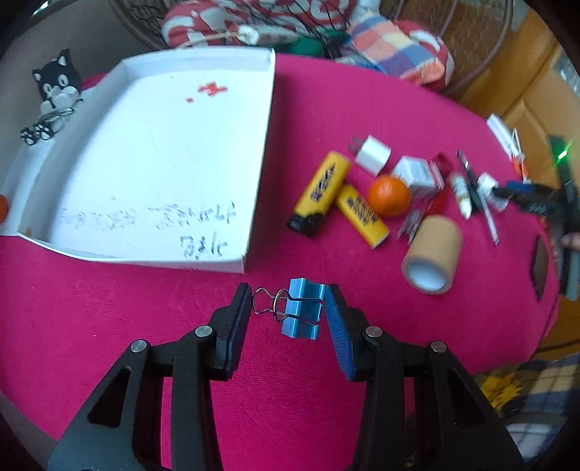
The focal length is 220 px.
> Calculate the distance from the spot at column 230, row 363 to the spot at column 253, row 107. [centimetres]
26.1
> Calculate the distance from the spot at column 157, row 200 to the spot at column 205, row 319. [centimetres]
11.1
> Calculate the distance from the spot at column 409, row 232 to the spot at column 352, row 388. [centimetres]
15.3
